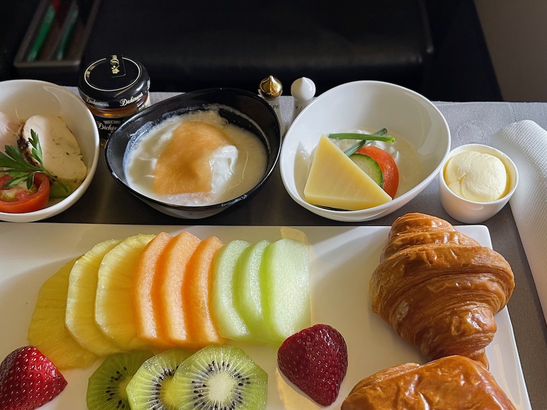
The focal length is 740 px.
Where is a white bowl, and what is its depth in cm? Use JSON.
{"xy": [16, 105], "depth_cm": 44.8}
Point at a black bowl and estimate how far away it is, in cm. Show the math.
Pixel: (182, 107)
Edge pixels: (106, 164), (277, 119)
Apparent size = √((277 - 106)² + (164 - 119)²) = 177 px
Real size ≈ 10.3 cm
Distance from the camera = focal length · real size / apparent size = 740 · 10.3 / 177 = 43.1 cm
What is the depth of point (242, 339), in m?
0.363
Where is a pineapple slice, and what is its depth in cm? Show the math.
Pixel: (120, 292)
Edge pixels: (116, 344), (125, 238)
Apparent size = √((125 - 116)² + (344 - 238)²) = 106 px
Real size ≈ 5.3 cm
Distance from the camera = focal length · real size / apparent size = 740 · 5.3 / 106 = 37.0 cm
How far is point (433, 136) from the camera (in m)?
0.431
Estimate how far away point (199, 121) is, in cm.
44.3
